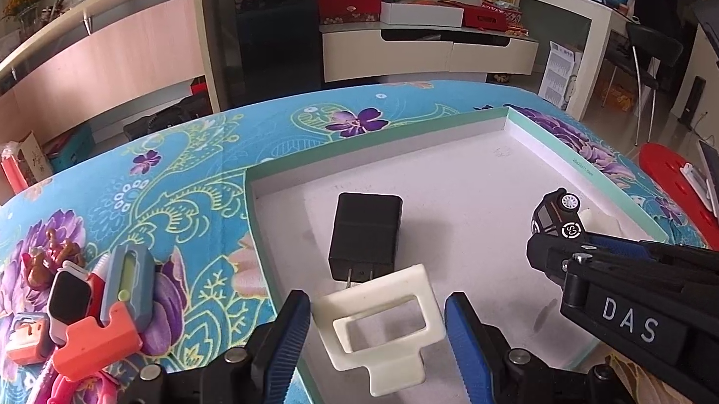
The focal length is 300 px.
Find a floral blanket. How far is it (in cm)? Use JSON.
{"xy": [169, 191], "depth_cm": 24.0}
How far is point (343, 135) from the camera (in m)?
0.304
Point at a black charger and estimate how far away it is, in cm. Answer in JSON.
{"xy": [364, 242], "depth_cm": 17.5}
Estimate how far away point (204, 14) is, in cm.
62.6
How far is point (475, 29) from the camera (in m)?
1.315
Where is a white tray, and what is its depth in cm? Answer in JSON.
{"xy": [471, 177], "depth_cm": 26.1}
